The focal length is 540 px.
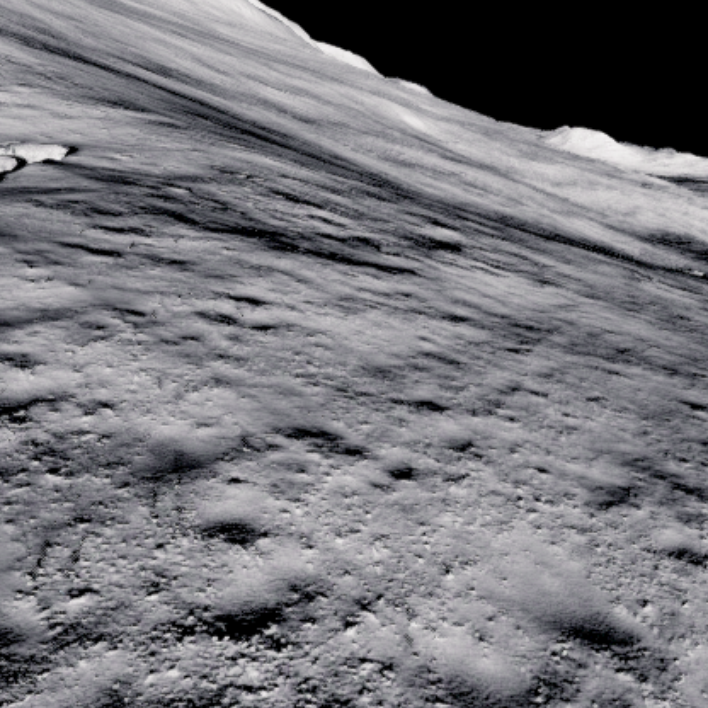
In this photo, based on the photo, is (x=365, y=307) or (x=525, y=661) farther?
(x=365, y=307)

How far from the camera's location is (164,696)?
160 inches

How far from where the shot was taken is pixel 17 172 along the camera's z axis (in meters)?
15.7

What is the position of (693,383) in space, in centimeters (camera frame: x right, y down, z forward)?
(845, 75, 1302)

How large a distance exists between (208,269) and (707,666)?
409 inches

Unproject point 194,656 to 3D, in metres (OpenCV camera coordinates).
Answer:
(-1.28, 2.47, 4.38)

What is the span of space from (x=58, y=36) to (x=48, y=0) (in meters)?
29.5

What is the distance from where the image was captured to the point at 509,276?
18.0 m

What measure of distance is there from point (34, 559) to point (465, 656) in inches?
156

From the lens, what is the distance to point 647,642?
542 cm

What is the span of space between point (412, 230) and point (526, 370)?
9943 mm

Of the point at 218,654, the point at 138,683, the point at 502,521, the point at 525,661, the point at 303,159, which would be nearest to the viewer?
the point at 138,683

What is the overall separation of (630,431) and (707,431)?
2.25m

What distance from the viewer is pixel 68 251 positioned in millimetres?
11029

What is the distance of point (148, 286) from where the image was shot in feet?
33.3

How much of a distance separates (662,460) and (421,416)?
4385 millimetres

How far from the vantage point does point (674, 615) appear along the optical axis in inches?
230

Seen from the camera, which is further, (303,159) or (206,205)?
(303,159)

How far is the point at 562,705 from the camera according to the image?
462cm

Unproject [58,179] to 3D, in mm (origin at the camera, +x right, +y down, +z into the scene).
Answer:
(-7856, -4622, 15385)

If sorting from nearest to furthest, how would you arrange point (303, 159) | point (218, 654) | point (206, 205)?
point (218, 654) < point (206, 205) < point (303, 159)

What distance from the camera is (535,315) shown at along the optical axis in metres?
14.8
